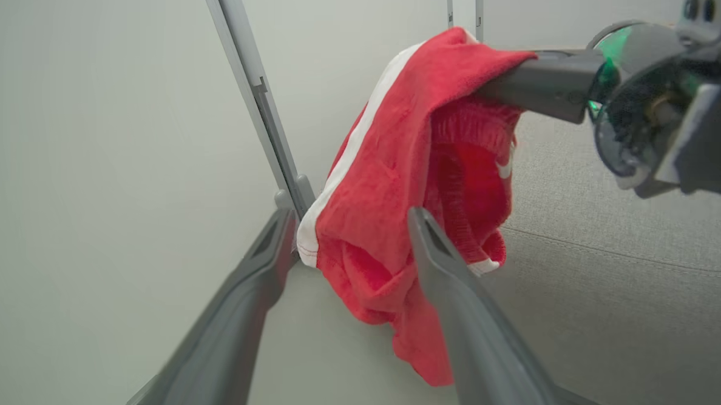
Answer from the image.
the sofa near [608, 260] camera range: 28.8cm
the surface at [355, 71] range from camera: 89.3cm
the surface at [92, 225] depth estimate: 45.5cm
